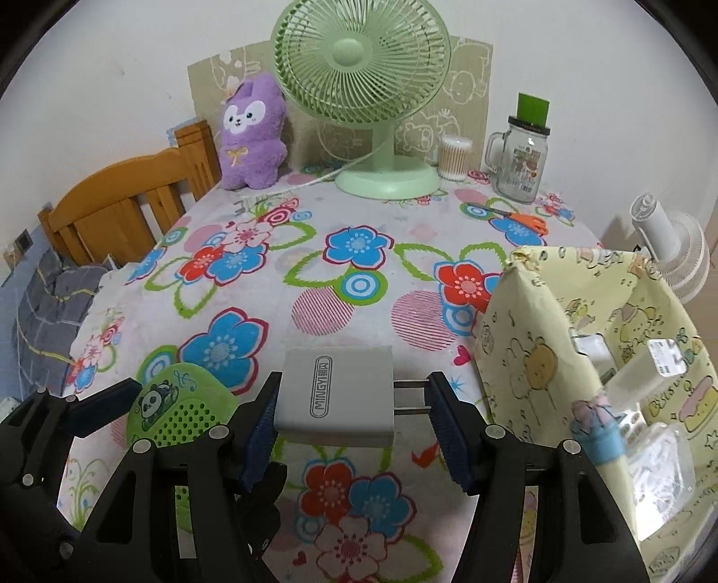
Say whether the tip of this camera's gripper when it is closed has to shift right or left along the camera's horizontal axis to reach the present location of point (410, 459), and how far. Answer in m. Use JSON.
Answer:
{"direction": "right", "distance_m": 0.032}

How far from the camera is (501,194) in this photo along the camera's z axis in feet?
1.28

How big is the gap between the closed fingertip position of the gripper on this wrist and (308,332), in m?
0.10

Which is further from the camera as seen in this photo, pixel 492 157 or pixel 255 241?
pixel 492 157

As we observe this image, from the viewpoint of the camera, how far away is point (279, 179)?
45.4cm

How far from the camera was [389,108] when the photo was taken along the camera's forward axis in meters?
0.26

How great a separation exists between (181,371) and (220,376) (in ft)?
0.23

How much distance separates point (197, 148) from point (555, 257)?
603 mm

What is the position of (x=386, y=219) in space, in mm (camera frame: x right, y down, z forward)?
(37, -110, 332)

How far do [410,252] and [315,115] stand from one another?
0.22 metres

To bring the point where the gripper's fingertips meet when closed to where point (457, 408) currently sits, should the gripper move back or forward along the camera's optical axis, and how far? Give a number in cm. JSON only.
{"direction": "back", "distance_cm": 4.3}

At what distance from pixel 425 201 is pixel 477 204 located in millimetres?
82

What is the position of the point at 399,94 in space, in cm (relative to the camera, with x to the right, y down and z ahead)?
(4.8, -23.7, 23.9)

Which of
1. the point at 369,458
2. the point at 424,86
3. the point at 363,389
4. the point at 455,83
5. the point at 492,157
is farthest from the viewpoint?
the point at 492,157

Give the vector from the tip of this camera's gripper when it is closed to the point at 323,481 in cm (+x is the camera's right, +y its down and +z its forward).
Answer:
(-2.1, 6.8, 1.2)

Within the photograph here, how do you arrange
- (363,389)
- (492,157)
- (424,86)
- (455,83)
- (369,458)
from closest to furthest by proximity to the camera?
(363,389) < (369,458) < (424,86) < (455,83) < (492,157)

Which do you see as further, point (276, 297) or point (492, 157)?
point (492, 157)

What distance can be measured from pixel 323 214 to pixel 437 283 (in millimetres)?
185

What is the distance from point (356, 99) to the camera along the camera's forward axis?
0.817 ft

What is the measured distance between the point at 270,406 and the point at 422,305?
17.0cm

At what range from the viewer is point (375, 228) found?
12.56 inches

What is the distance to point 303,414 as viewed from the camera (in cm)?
9.3

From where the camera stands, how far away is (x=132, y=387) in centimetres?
11.3

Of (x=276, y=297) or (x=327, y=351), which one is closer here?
(x=327, y=351)

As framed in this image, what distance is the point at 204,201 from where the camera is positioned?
1.393ft

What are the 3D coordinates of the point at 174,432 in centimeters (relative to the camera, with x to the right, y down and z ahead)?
(-8.9, 6.1, 10.3)

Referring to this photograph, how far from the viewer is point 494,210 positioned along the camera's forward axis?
352mm
